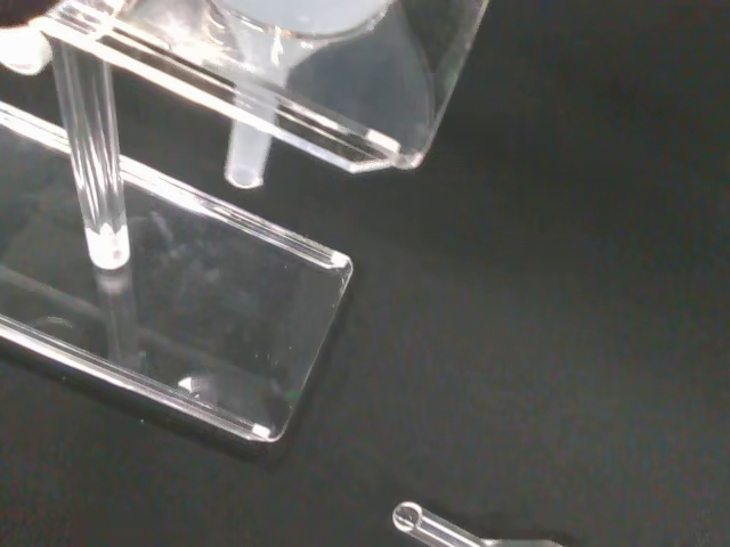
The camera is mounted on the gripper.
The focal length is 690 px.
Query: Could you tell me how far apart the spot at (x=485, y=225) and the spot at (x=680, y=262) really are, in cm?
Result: 11.5
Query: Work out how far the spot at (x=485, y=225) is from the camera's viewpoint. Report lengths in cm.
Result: 36.9
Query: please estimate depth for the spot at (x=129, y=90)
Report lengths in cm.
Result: 34.9
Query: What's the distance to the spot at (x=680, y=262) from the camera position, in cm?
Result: 39.1
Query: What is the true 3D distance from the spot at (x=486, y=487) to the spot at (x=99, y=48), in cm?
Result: 23.7
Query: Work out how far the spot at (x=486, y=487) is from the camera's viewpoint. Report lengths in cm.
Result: 30.3
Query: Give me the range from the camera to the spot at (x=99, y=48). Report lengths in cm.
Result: 14.2
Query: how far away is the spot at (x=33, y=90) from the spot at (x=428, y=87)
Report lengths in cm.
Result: 26.2
